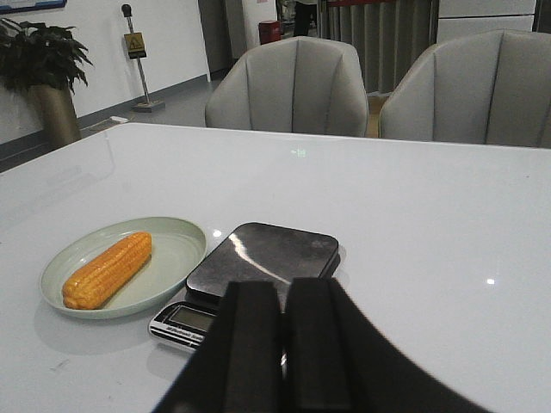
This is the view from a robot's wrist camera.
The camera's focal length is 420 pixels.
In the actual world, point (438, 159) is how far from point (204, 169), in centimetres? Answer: 44 cm
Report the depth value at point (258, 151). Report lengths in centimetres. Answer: 90 cm
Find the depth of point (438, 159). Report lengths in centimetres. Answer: 77 cm
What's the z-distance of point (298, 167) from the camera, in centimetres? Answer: 80 cm
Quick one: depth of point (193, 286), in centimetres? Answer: 44 cm
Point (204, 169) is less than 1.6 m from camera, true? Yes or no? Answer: yes
